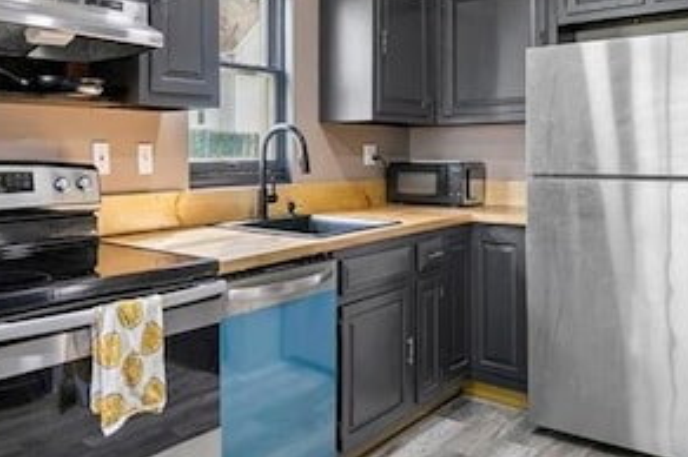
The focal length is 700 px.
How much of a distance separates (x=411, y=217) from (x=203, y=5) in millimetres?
1524

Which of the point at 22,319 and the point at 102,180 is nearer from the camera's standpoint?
the point at 22,319

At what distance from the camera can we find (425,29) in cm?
407

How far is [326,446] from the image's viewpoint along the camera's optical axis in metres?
2.65

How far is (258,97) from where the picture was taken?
3.47 metres

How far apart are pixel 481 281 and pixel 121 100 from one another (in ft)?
6.90

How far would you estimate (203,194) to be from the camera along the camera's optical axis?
2.92 m

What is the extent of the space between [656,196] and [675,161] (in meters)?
0.16

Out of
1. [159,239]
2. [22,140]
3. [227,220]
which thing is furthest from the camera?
[227,220]

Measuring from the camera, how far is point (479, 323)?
371 cm

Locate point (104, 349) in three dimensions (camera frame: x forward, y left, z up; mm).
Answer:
(1634, 576, -292)

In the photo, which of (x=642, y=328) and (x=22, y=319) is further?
(x=642, y=328)

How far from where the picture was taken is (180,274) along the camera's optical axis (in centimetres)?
188

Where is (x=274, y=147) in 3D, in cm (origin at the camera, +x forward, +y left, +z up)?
(355, 37, 42)

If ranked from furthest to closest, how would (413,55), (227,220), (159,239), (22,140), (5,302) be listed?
(413,55), (227,220), (159,239), (22,140), (5,302)

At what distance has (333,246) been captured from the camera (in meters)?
2.60

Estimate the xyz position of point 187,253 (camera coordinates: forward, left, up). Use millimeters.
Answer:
(2132, 491, -76)

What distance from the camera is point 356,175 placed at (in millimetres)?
4022

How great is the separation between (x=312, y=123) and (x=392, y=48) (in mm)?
586

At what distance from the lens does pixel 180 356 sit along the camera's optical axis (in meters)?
1.89

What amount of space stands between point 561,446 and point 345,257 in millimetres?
1359

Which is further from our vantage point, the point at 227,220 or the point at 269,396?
the point at 227,220

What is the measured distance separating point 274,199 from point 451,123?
1.33m
